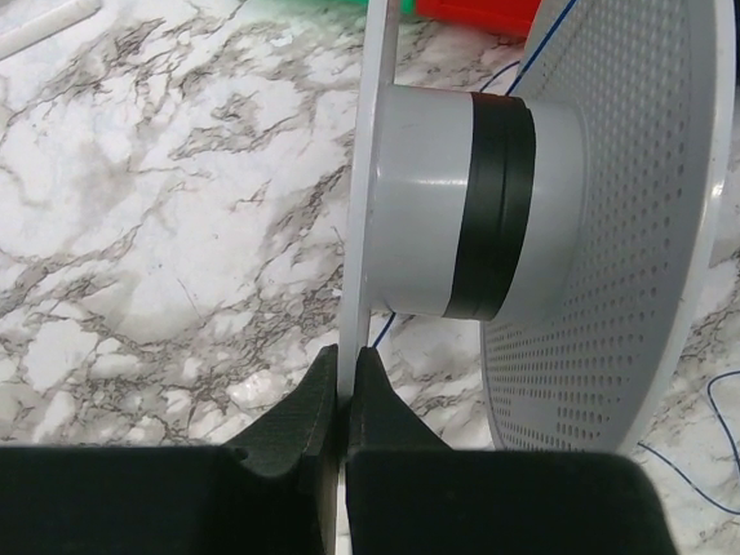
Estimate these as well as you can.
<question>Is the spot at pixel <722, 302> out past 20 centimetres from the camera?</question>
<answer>Yes.</answer>
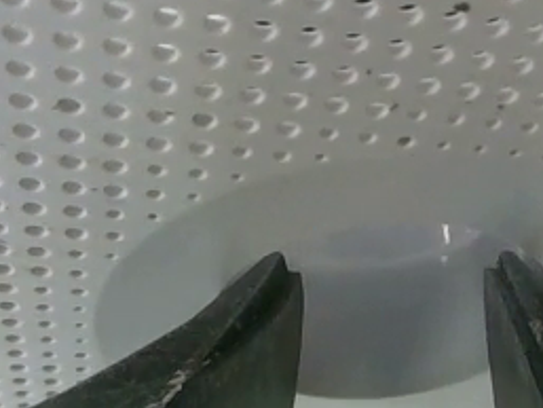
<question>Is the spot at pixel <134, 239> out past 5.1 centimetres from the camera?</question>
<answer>Yes.</answer>
